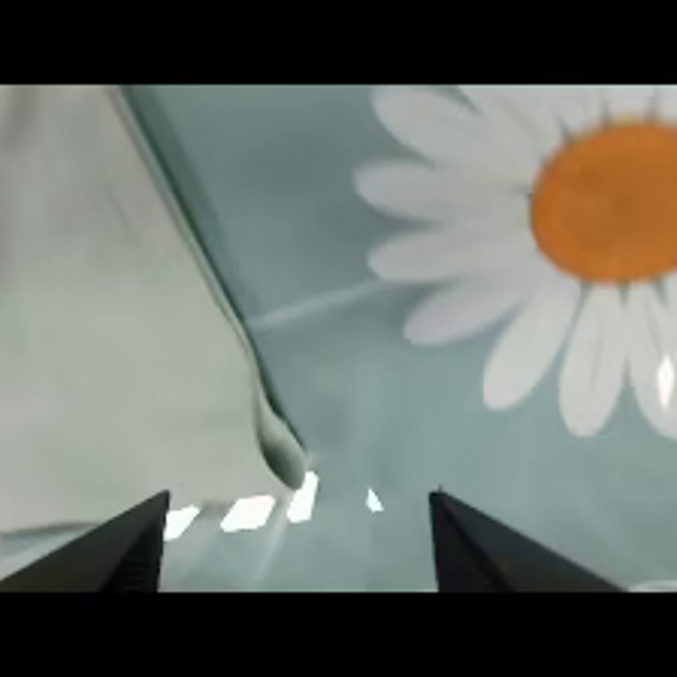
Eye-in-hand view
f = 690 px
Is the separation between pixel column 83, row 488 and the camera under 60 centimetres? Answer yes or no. Yes
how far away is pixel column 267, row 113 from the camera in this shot 19.2 centimetres
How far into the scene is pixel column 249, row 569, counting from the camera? 29.9 centimetres
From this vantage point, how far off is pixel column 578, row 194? 17.1 centimetres
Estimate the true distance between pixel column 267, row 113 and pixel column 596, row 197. 8.9 centimetres
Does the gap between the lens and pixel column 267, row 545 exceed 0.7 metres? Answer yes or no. No
